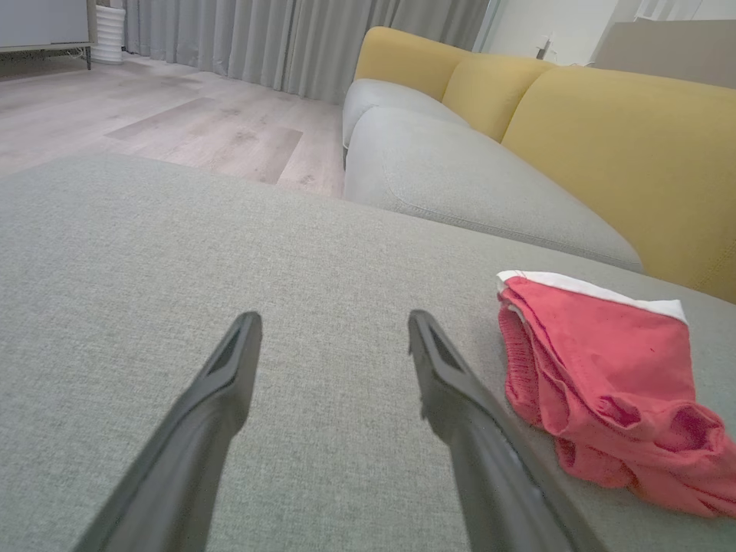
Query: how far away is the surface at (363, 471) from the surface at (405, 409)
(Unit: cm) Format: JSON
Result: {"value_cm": 4.6}
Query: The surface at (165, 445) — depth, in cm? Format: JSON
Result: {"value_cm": 5.9}
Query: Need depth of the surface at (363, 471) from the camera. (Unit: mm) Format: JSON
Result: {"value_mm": 183}
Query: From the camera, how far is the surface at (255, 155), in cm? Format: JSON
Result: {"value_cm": 172.9}
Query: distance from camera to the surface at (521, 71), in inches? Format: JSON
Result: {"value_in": 65.6}
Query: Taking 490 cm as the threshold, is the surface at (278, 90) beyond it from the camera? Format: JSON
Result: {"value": false}
